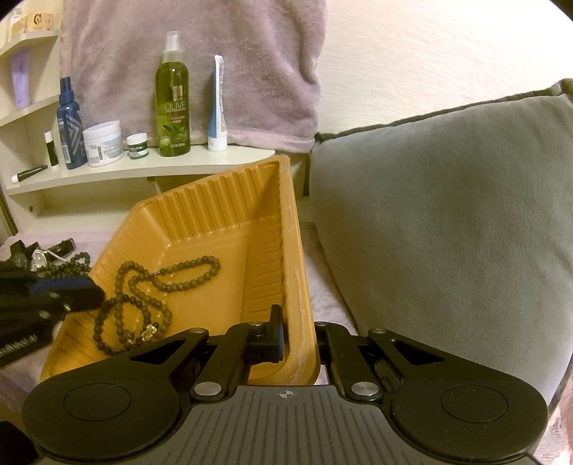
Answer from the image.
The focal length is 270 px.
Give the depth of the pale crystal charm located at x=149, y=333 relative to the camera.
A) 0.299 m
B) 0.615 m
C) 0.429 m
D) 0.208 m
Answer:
D
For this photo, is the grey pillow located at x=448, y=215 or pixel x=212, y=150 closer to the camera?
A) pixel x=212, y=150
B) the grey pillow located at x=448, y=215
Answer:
B
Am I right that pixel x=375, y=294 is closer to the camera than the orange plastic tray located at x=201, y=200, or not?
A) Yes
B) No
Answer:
A
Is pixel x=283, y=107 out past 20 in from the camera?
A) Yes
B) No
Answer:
B
